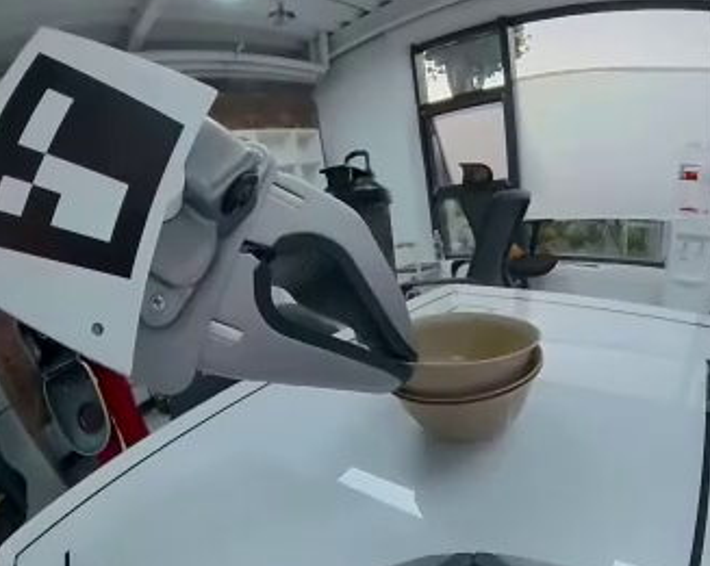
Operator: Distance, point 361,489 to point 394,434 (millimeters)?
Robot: ~57 millimeters.
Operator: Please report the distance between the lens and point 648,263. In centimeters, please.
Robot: ~207.3 centimeters.
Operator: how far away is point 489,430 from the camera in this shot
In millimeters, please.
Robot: ~185 millimeters.
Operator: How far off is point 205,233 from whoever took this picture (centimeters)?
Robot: ~12.7 centimeters.
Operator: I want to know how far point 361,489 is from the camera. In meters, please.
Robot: ~0.190 meters.
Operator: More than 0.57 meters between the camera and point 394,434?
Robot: No.
